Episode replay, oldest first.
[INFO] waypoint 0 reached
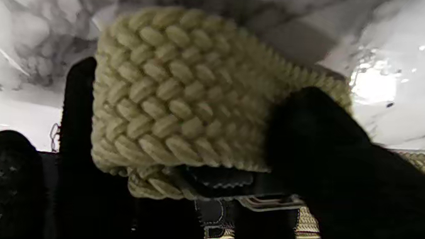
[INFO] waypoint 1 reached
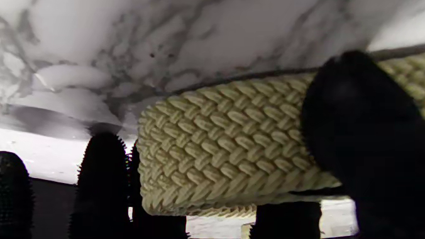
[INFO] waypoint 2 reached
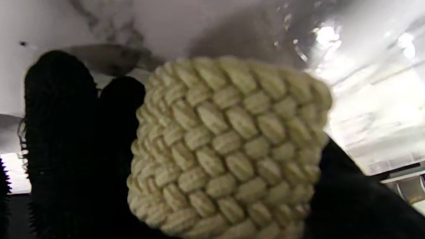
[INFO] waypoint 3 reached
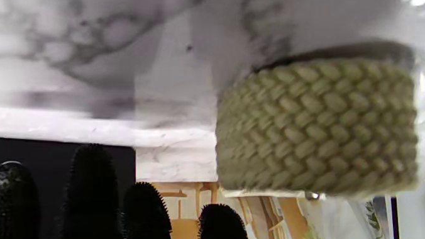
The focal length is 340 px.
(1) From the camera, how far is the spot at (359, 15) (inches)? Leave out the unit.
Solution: 3.0
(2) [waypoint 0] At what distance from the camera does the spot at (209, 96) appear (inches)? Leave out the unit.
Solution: 2.9
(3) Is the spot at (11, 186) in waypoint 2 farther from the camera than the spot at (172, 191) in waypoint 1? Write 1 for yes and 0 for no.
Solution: 1
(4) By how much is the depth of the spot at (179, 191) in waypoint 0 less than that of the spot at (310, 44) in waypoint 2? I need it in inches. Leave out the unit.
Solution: 1.0
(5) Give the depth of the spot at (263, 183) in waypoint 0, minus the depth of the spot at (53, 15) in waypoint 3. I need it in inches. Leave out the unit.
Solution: 1.0
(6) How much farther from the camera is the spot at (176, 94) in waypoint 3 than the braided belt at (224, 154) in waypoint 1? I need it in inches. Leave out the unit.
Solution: 1.2
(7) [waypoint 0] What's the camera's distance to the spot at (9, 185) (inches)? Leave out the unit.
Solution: 3.1
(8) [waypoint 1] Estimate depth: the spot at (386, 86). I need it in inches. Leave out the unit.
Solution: 3.0
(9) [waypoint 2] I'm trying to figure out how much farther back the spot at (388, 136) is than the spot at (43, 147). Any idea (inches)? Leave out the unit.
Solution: 10.6
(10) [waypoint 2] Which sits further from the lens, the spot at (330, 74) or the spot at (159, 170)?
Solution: spot at (330, 74)
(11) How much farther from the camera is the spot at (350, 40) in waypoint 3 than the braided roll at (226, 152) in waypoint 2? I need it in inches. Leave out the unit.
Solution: 1.2
